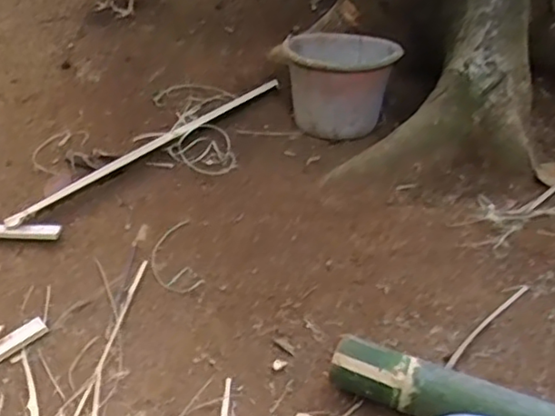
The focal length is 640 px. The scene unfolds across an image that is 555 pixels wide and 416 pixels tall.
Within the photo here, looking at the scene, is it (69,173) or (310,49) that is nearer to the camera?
(69,173)

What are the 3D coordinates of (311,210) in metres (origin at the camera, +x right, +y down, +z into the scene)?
(0.067, 0.005, 1.306)

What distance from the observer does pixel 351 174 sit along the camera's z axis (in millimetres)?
1366

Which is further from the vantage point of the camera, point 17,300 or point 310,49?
point 310,49

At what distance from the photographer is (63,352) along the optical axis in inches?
40.49

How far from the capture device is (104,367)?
1.00 m

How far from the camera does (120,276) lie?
3.822ft

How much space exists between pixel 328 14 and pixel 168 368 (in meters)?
1.11

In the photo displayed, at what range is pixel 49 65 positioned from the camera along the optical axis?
5.886ft

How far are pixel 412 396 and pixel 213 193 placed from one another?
63.2cm

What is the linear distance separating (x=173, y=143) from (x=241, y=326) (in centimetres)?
55.6

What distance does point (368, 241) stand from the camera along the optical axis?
1245 mm

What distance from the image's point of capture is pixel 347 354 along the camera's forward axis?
93.2cm

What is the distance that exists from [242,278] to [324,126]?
49.6 cm

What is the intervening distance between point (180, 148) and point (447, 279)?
663 mm

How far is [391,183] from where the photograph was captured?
139.1 cm

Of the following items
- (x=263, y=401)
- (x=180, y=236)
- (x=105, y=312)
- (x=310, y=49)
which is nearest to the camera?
(x=263, y=401)

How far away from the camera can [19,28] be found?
1992 millimetres

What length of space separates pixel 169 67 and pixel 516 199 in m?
0.98

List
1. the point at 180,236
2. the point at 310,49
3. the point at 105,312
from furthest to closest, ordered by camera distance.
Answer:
the point at 310,49, the point at 180,236, the point at 105,312

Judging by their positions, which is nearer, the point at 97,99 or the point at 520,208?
the point at 520,208

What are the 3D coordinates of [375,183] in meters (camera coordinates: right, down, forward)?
(0.205, -0.050, 1.375)

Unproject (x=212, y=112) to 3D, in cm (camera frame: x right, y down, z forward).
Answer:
(-16.1, -23.3, 155.7)
